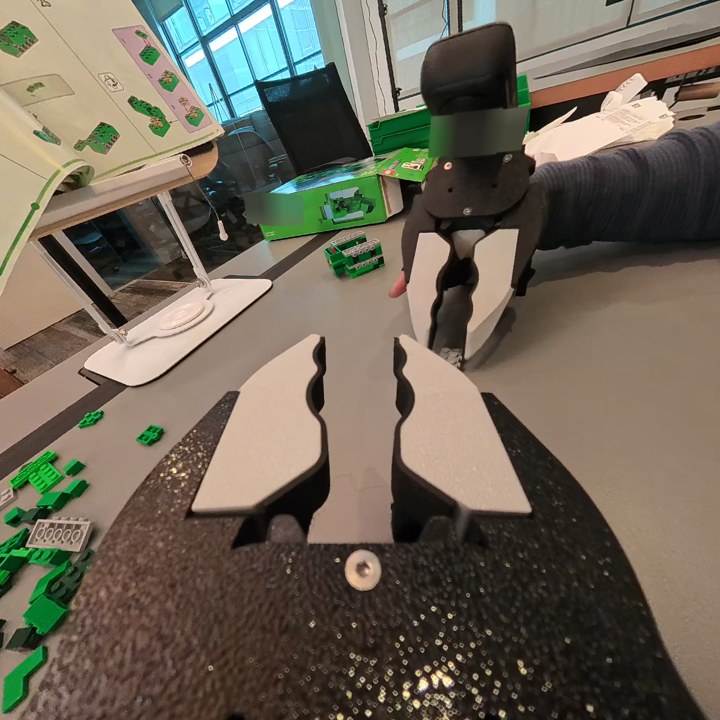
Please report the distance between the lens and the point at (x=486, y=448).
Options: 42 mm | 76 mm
76 mm
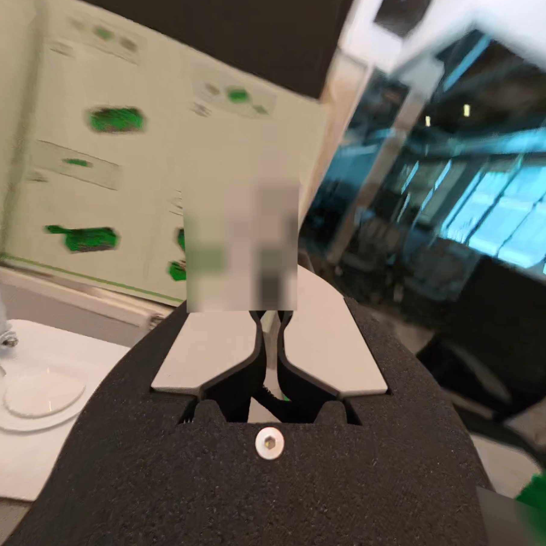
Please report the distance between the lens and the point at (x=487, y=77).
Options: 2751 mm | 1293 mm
2751 mm
